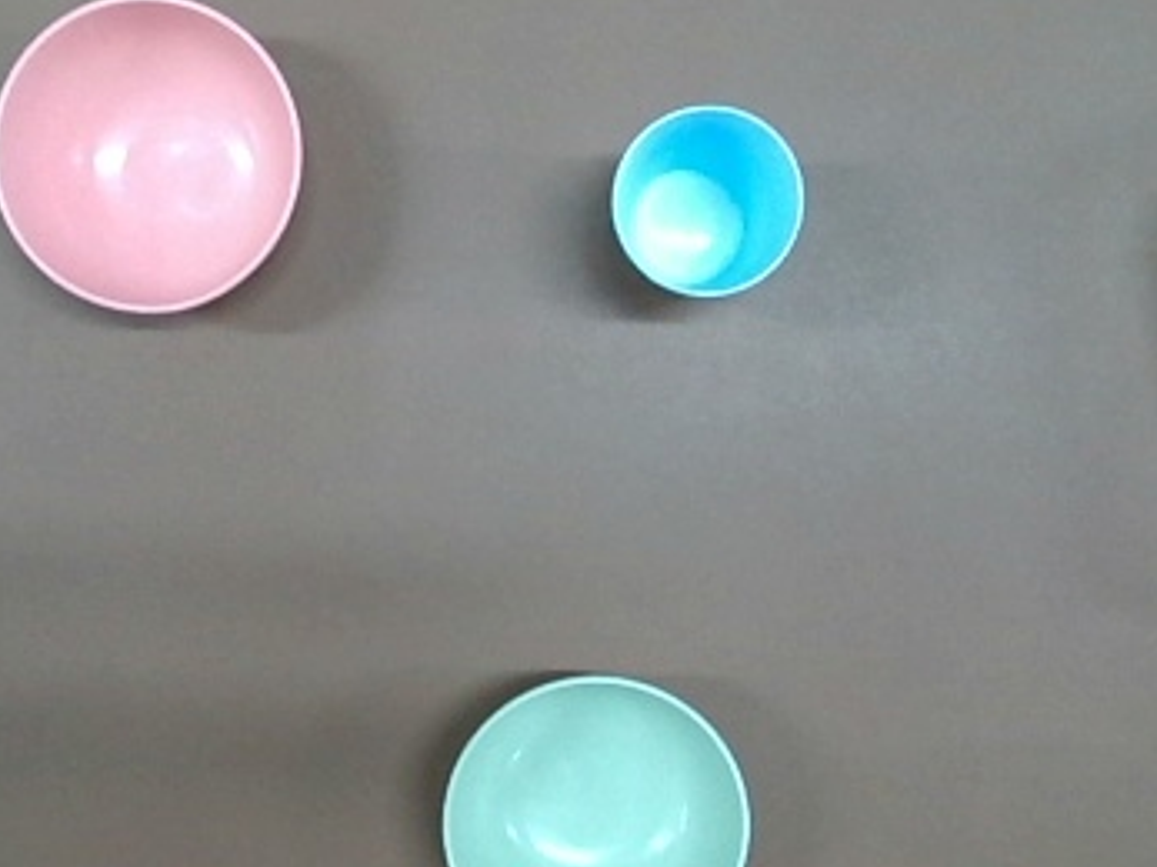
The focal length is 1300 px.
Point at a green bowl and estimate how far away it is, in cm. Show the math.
Position in the image: (595, 798)
Edges: (445, 826), (748, 826)
Apparent size = 748 - 445 = 303 px
True size ~ 13.7 cm
Distance = focal length * true size / apparent size = 1300 * 13.7 / 303 = 58.8 cm
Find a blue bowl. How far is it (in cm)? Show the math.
Position in the image: (708, 188)
Edges: (708, 108), (708, 295)
Apparent size = 295 - 108 = 187 px
True size ~ 8.3 cm
Distance = focal length * true size / apparent size = 1300 * 8.3 / 187 = 57.7 cm
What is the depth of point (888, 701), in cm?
61.0
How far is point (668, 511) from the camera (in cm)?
60.7
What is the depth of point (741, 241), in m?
0.582
